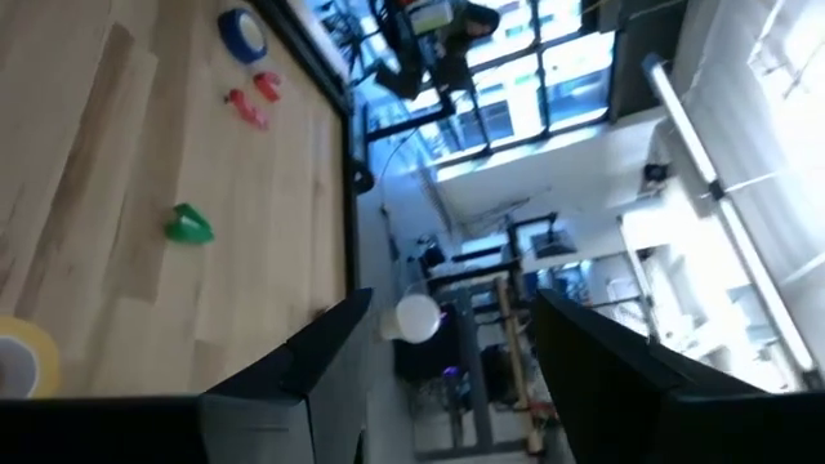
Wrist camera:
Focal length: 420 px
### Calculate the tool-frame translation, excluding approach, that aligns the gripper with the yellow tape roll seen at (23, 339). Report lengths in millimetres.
223 mm to the left, 76 mm down.

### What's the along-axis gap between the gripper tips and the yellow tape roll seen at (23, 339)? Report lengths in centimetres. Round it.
9 cm.

